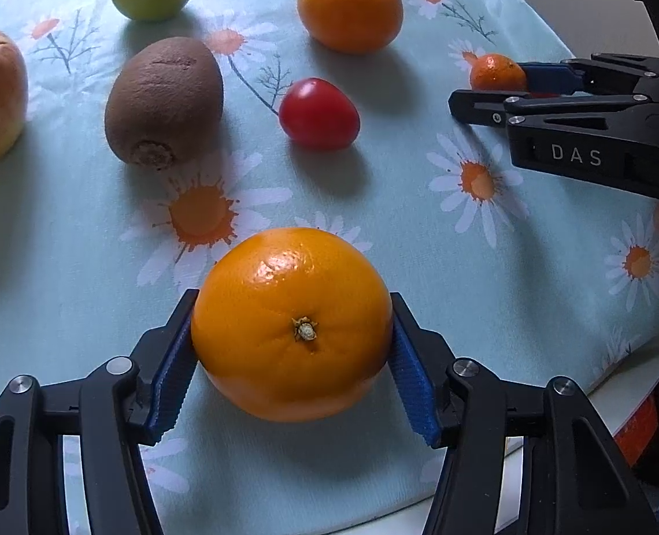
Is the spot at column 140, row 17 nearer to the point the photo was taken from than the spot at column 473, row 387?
No.
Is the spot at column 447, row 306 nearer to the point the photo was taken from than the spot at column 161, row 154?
No.
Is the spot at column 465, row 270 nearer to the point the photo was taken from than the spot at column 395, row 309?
No.
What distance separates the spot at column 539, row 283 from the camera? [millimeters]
Somewhere near 162mm.
